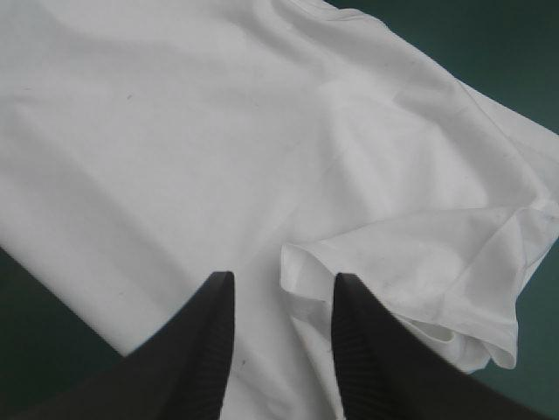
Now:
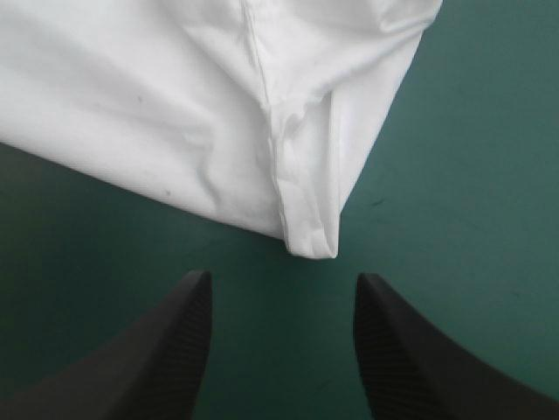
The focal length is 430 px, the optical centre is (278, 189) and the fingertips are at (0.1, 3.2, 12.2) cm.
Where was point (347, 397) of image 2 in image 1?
out of view
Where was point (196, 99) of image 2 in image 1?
[285, 374]
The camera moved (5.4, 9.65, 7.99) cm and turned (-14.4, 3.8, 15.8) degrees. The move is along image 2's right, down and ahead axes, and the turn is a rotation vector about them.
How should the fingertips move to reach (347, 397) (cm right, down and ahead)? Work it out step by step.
In image 1: out of view, so can't triangulate
Estimated depth ≈ 23.0 cm
Right of the camera ≈ 3.6 cm
Down from the camera ≈ 11.0 cm
Offset = (right, down, depth) − fingertips = (3.6, 11.0, 23.0) − (0.1, 3.2, 12.2) = (3.5, 7.8, 10.8) cm
If I closed now, would that point be between the fingertips? no
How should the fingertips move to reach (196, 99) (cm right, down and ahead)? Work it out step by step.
In image 1: (285, 374)
Lens distortion: small
With the camera's turn undone = (285, 374) rotated by (14.4, -3.8, -15.8) degrees = (290, 253)
Parallax in y = 253 − 99 = 154 px
Pixels from centre = 253 − 189 = 64 px
Depth = (focal length × move down − pixels from centre × move ahead) ÷ parallax = (430 × 9.65 − 64 × 7.99) ÷ 154 = (4149.5 − 511.36) ÷ 154 = 3638.14 ÷ 154 = 23.6 cm
Right of the camera = (x − centre x) × depth ÷ focal length = (196 − 278) × 23.6 ÷ 430 = -4.5 cm
Down from the camera = (y − centre y) × depth ÷ focal length = (99 − 189) × 23.6 ÷ 430 = -4.9 cm
Offset = (right, down, depth) − fingertips = (-4.5, -4.9, 23.6) − (0.1, 3.2, 12.2) = (-4.6, -8.1, 11.4) cm
If I closed now, would that point be between the fingertips? no
